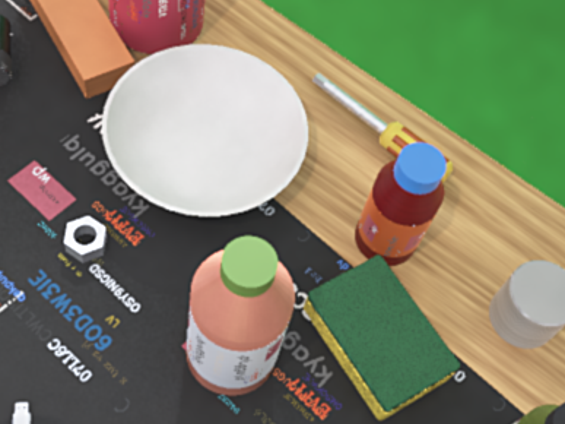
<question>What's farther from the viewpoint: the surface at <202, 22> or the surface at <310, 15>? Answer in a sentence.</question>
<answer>The surface at <310, 15> is the farther one.</answer>
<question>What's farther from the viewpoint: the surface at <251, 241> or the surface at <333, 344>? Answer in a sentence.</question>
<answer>The surface at <333, 344> is the farther one.</answer>
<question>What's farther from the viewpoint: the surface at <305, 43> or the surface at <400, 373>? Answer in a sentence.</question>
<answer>The surface at <305, 43> is the farther one.</answer>
